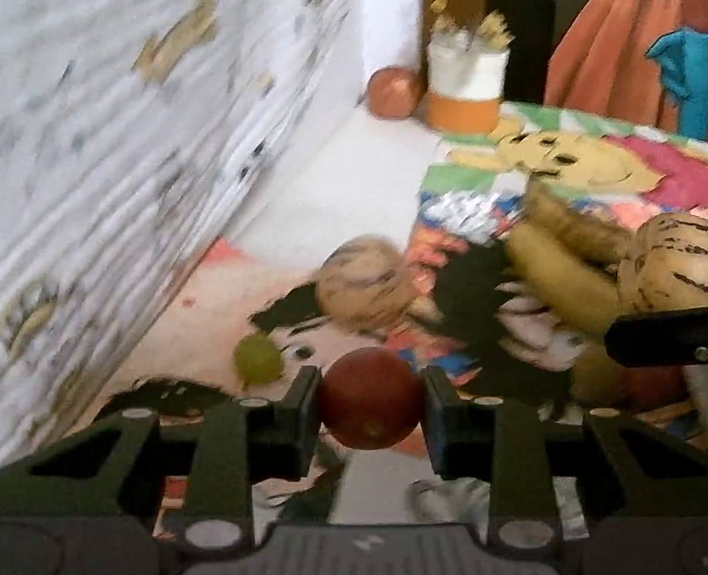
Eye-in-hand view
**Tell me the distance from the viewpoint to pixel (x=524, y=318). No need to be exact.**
31 cm

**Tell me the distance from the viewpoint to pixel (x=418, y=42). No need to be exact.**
59 cm

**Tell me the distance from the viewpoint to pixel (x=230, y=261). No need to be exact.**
34 cm

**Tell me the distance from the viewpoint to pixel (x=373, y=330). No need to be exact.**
30 cm

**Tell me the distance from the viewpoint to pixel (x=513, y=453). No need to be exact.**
8 cm

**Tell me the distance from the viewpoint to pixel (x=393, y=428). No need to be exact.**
13 cm

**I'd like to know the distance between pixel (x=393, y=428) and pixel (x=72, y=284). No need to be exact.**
14 cm

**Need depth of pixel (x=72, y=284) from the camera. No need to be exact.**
19 cm

